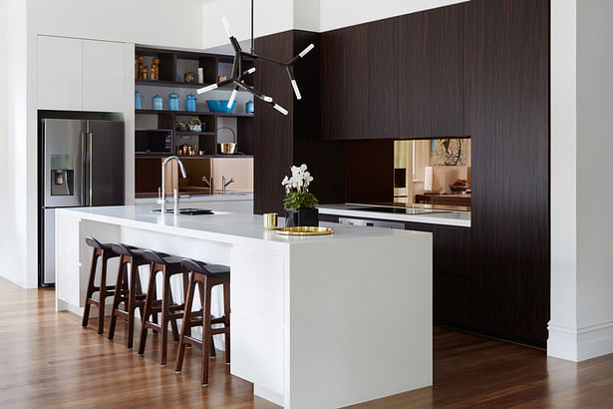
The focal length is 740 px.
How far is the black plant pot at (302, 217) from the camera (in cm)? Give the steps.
Endpoints: (285, 217), (318, 216)
Physical size ≈ 19.6 cm
Apparent size = √((318 − 285)² + (217 − 216)²) = 33 px
Distance = focal length × physical size ÷ apparent size = 740 × 19.6 ÷ 33 = 439.5 cm
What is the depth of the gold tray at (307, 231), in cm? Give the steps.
Endpoints: (275, 232), (333, 230)
Physical size ≈ 32.4 cm
Apparent size = √((333 − 275)² + (232 − 230)²) = 58 px
Distance = focal length × physical size ÷ apparent size = 740 × 32.4 ÷ 58 = 413.4 cm
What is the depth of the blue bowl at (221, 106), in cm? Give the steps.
Endpoints: (206, 104), (236, 104)
Physical size ≈ 35.8 cm
Apparent size = 236 − 206 = 30 px
Distance = focal length × physical size ÷ apparent size = 740 × 35.8 ÷ 30 = 883.1 cm
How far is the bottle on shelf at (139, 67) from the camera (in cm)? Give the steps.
Endpoints: (140, 55), (140, 80)
Physical size ≈ 28.0 cm
Apparent size = 80 − 55 = 25 px
Distance = focal length × physical size ÷ apparent size = 740 × 28.0 ÷ 25 = 828.8 cm
